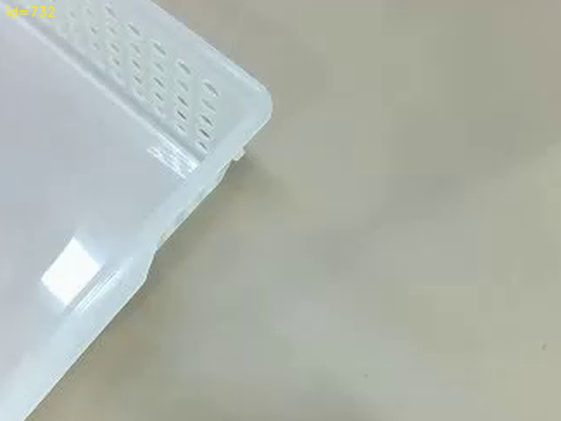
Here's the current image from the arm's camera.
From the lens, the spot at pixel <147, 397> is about 24 cm away.
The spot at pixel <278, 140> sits 28 cm from the camera.
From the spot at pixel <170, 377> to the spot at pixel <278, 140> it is 11 cm.
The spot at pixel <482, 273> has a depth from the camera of 27 cm.
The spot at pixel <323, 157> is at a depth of 28 cm.
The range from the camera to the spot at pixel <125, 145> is 27 cm.
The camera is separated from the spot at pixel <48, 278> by 25 cm.
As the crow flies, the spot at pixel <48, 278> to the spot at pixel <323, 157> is 13 cm.
